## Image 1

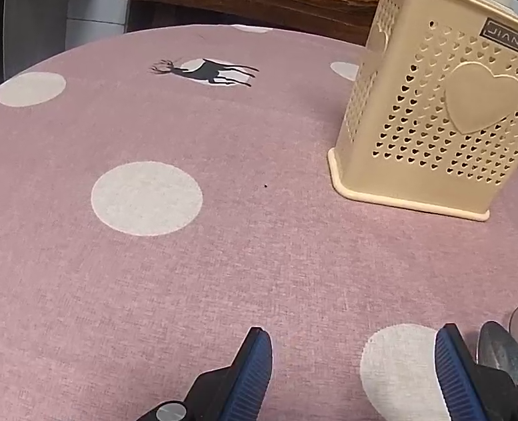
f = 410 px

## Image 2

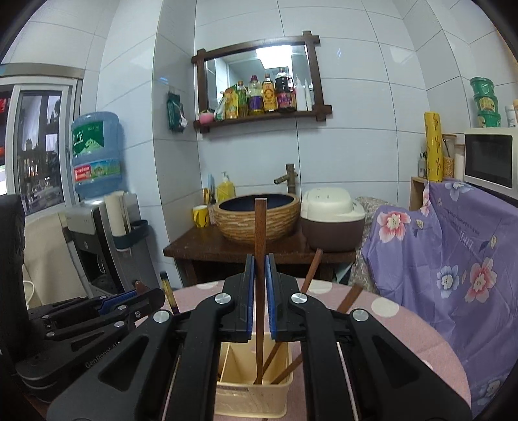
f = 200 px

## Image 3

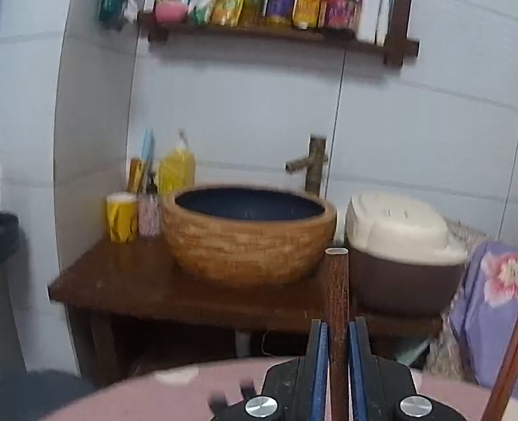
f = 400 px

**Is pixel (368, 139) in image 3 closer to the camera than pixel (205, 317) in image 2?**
No.

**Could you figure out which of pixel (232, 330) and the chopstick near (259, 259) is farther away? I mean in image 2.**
chopstick near (259, 259)

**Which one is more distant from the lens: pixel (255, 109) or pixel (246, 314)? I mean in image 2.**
pixel (255, 109)

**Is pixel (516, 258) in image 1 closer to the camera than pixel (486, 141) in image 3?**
Yes.

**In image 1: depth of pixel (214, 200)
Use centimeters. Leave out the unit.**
25.5

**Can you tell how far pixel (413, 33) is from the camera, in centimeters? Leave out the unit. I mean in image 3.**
99.5

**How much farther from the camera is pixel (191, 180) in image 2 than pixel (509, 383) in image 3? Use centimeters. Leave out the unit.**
87.8

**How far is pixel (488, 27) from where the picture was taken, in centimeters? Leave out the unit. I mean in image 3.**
96.7

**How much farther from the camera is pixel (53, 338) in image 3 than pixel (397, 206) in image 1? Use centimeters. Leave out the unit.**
54.4

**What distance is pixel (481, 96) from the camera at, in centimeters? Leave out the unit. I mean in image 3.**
102.2

